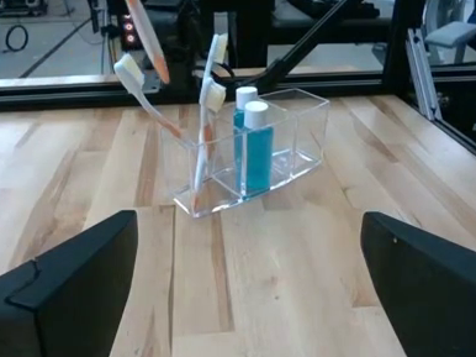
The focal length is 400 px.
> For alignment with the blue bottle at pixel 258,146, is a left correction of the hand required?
no
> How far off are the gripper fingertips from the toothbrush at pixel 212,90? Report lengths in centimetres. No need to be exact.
27 centimetres
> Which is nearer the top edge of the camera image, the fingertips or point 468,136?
point 468,136
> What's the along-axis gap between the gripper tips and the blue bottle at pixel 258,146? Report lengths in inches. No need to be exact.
11 inches
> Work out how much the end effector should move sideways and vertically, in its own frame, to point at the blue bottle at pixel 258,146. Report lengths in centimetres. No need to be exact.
right by 3 centimetres, down by 7 centimetres
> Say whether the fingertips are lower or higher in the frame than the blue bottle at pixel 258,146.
lower
